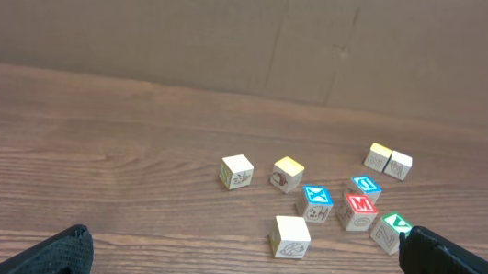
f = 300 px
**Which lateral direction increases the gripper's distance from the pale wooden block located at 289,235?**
left

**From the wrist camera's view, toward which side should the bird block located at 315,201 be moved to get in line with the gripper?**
left

